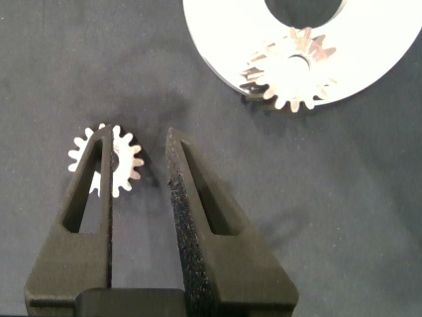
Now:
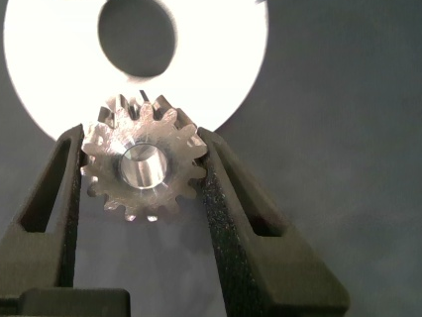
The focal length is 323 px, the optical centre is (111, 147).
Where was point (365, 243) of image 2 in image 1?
out of view
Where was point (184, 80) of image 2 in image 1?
[345, 31]
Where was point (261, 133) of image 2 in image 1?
[410, 93]
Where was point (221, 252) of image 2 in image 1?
on the gripper
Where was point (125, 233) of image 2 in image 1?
[259, 179]
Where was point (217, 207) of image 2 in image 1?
on the gripper
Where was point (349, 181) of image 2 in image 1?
out of view
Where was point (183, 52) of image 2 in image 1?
[347, 3]
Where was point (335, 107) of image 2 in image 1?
out of view
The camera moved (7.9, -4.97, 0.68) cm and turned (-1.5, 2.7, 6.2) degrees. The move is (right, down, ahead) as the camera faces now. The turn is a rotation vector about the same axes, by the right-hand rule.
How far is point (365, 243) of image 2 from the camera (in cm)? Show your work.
Same point in image 1: out of view, so can't triangulate
Depth ≈ 21.2 cm
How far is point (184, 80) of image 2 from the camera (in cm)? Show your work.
Same point in image 1: (345, 31)
Lens distortion: small
Corrected for the turn = (345, 31) rotated by (1.5, -2.7, -6.2) degrees = (311, 2)
Parallax in x = 311 - 184 = 127 px
Pixels from centre = 311 - 111 = 200 px
Depth = (focal length · move right - pixels from centre · move ahead) / parallax = (323 · 7.9 - 200 · 0.68) / 127 = (2551.7 - 136) / 127 = 2415.7 / 127 = 19.0 cm
